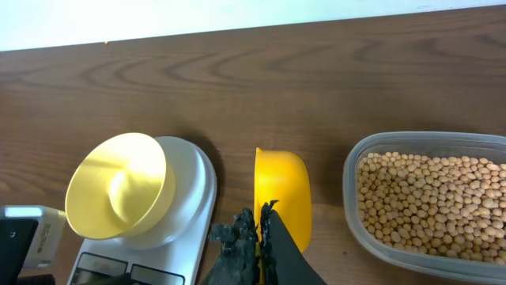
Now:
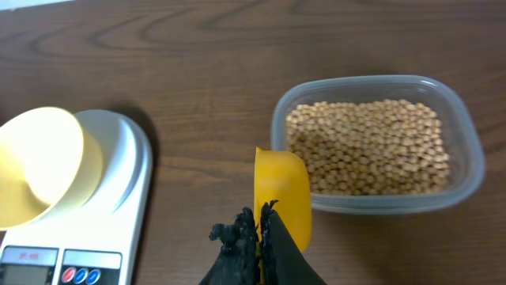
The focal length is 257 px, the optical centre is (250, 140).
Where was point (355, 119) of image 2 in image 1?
[429, 173]
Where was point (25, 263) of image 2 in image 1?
[97, 271]
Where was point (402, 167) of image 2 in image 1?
[484, 231]
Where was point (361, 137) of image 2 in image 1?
[437, 193]
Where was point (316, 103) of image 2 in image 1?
[388, 153]
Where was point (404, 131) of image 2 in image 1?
[485, 191]
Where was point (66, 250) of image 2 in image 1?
[133, 265]
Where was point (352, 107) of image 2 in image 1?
[425, 160]
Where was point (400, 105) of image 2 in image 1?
[480, 164]
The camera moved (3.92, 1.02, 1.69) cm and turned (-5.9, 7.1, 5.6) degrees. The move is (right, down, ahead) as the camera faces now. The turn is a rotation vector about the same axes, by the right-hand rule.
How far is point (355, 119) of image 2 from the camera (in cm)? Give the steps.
Same point in image 1: (429, 173)
Lens distortion: small
Without the rotation = (429, 173) rotated by (5.9, -7.1, -5.6) degrees = (386, 130)
Shift in x = 386 - 355 = 31 px
Pixels from centre = 386 - 250 = 136 px
Depth = (focal length * move right - pixels from centre * move ahead) / shift = (257 * 3.92 - 136 * 1.69) / 31 = (1007.44 - 229.84) / 31 = 777.6 / 31 = 25.1 cm
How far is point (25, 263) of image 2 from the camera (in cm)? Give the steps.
Same point in image 1: (97, 271)
Lens distortion: small
Without the rotation = (97, 271) rotated by (5.9, -7.1, -5.6) degrees = (73, 264)
Shift in x = 73 - 25 = 48 px
Pixels from centre = 73 - 250 = -177 px
Depth = (focal length * move right - pixels from centre * move ahead) / shift = (257 * 3.92 - (-177) * 1.69) / 48 = (1007.44 - (-299.13)) / 48 = 1306.57 / 48 = 27.2 cm
